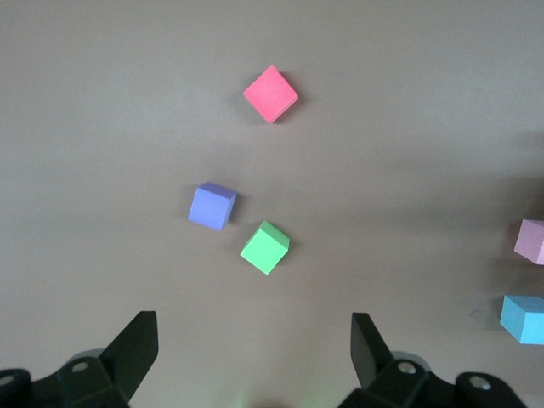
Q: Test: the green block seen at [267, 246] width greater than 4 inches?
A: nope
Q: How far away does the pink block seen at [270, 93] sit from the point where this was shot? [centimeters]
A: It's 50.5 centimeters away.
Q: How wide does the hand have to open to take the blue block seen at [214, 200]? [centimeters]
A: About 6.5 centimeters, judging by the image.
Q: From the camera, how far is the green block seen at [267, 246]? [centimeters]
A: Maybe 56.0 centimeters.
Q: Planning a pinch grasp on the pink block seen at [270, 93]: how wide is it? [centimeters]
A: I'd put it at 6.1 centimeters.
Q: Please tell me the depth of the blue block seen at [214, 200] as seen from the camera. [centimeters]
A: Approximately 55.1 centimeters.
